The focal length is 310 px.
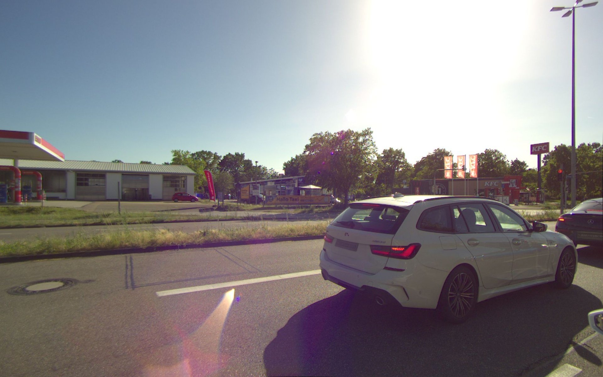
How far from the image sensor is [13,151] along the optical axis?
33.3 m

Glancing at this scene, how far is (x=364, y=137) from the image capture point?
3144cm

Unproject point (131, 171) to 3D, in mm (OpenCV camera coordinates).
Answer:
(-27949, -3088, 50047)

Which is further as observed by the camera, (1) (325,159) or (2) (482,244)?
(1) (325,159)

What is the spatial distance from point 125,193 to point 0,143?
2352 centimetres

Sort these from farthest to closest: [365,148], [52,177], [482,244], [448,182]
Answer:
[448,182] > [52,177] > [365,148] > [482,244]

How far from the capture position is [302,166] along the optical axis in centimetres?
3190

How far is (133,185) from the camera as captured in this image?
50.9 m

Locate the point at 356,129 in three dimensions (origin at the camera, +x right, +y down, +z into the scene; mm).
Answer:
(5771, -6356, 33684)

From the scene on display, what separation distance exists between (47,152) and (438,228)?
43514mm

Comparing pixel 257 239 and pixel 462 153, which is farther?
pixel 462 153

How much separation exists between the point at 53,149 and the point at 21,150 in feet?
9.03

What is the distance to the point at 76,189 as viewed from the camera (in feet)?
154

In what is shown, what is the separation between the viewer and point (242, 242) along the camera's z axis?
28.6 ft

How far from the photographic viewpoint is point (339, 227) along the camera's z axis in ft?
12.9

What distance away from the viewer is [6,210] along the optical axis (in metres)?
22.4

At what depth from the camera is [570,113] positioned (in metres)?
21.8

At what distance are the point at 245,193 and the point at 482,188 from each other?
62.1 meters

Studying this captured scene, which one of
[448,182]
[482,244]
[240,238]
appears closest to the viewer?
[482,244]

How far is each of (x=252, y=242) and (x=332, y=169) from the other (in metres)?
22.3

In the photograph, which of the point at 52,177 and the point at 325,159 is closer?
the point at 325,159

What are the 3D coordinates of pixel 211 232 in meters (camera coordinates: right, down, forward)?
(-2.64, 1.16, 8.81)

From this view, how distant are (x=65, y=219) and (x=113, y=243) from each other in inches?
510
